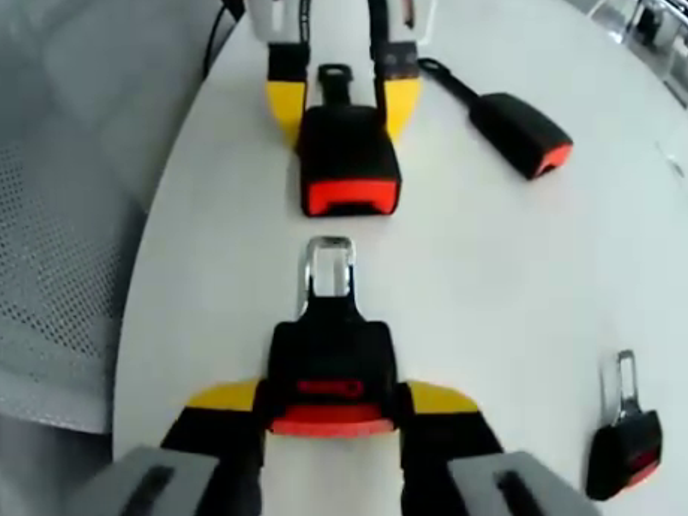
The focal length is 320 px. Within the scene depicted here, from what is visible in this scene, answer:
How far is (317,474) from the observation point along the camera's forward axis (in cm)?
10.9

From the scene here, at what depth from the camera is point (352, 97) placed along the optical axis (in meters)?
0.218

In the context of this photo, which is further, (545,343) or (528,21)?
(528,21)

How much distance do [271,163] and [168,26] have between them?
0.626ft

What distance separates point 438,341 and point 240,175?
143 mm

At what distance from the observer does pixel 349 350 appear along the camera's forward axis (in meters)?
0.117

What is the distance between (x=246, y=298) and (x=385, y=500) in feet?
0.370

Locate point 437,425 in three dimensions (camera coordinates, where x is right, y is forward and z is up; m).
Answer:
(0.028, 0.079, -0.048)

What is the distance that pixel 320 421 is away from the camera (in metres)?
0.100

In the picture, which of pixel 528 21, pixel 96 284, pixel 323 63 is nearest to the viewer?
pixel 96 284

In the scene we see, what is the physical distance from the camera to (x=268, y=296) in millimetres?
144

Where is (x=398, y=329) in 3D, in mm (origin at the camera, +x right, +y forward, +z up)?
(25, 141, -33)

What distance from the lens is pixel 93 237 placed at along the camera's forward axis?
0.140m

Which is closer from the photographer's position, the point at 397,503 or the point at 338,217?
the point at 397,503

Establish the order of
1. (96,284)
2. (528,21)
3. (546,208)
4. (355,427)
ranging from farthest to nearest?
1. (528,21)
2. (546,208)
3. (96,284)
4. (355,427)

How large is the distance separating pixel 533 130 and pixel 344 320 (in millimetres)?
177

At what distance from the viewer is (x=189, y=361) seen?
127mm

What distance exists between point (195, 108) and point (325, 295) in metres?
0.184

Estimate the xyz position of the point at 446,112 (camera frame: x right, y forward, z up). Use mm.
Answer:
(81, 218, 111)

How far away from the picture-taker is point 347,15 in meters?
0.312

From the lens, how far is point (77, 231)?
12.8cm

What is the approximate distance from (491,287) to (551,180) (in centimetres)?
11.4

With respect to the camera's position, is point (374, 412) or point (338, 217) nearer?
point (374, 412)
